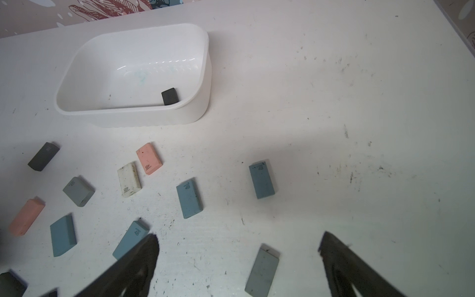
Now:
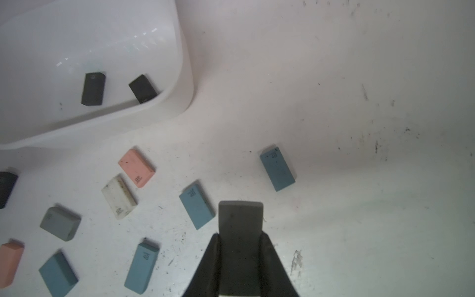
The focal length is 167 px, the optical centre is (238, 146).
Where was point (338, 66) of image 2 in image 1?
[326, 107]
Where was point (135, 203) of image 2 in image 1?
[140, 186]
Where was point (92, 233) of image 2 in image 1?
[99, 204]
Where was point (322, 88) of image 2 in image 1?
[310, 122]
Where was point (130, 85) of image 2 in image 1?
[162, 93]
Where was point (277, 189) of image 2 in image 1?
[258, 197]
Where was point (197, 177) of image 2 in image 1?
[194, 175]
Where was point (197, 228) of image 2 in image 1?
[185, 218]
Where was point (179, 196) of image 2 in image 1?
[177, 187]
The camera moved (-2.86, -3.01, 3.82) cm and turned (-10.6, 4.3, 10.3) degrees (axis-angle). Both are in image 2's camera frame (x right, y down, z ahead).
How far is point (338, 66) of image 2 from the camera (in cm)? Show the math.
Match in image 1: (326, 107)
Lens distortion: small, but non-square pixels can throw off triangulation
Depth ~ 21.9 cm
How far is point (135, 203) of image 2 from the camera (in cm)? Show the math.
Match in image 1: (140, 186)
Lens distortion: small
With the camera's turn undone = (140, 186) rotated by (10.6, -4.3, -10.3) degrees = (133, 174)
Shift in y = 174 - 203 = -29 px
Pixels from centre = 174 - 146 = 28 px
Depth = (focal length * move down - pixels from centre * move ahead) / shift = (167 * (-3.01) - 28 * 3.82) / (-29) = (-502.67 - 106.96) / (-29) = -609.63 / (-29) = 21.0 cm
